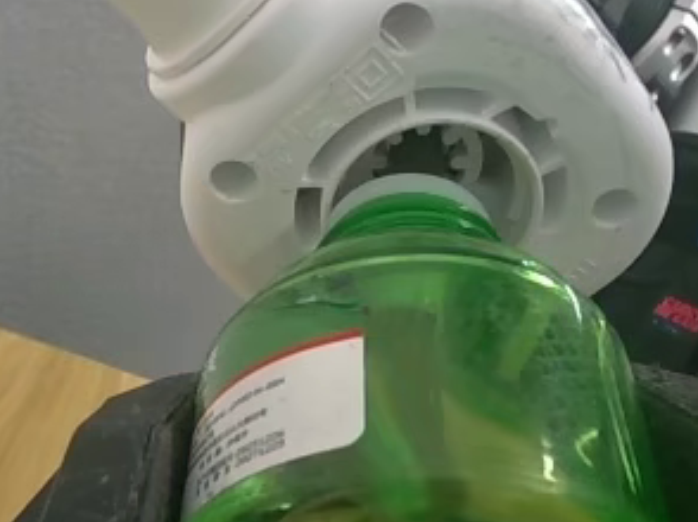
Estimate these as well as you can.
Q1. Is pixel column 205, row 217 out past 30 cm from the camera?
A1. no

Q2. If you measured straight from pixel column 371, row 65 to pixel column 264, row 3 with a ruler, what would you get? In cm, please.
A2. A straight line from pixel column 371, row 65 to pixel column 264, row 3 would be 1.3 cm long.

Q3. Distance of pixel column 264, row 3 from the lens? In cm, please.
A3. Relative to the camera, pixel column 264, row 3 sits at a depth of 10.2 cm.

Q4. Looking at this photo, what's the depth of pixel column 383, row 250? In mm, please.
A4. The depth of pixel column 383, row 250 is 83 mm.

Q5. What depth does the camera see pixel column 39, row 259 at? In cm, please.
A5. The distance between the lens and pixel column 39, row 259 is 69.8 cm.

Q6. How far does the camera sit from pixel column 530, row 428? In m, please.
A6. The camera is separated from pixel column 530, row 428 by 0.068 m.

